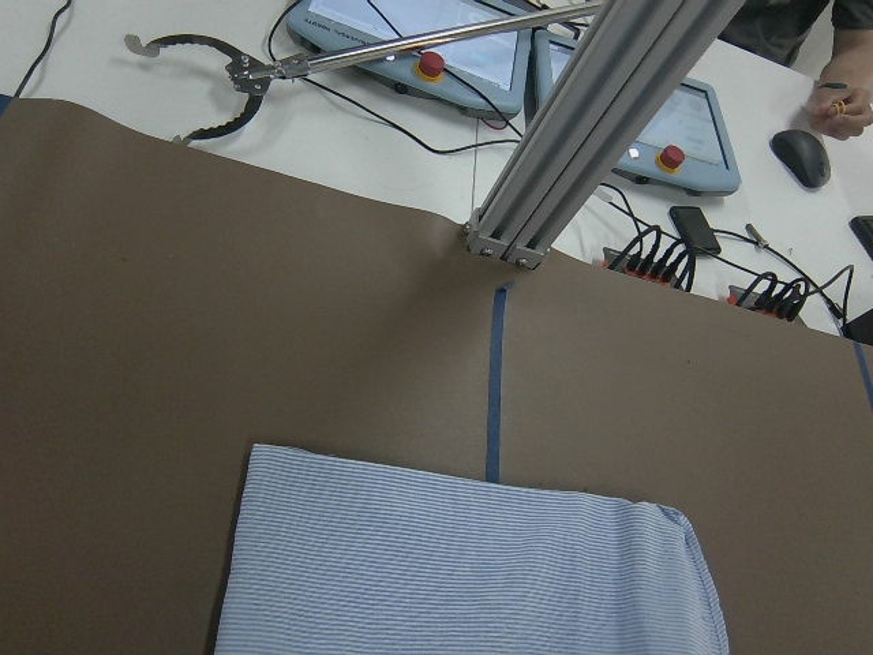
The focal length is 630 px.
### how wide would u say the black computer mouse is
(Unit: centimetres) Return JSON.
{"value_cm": 6.3}

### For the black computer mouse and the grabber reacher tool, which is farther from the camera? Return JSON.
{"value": "black computer mouse"}

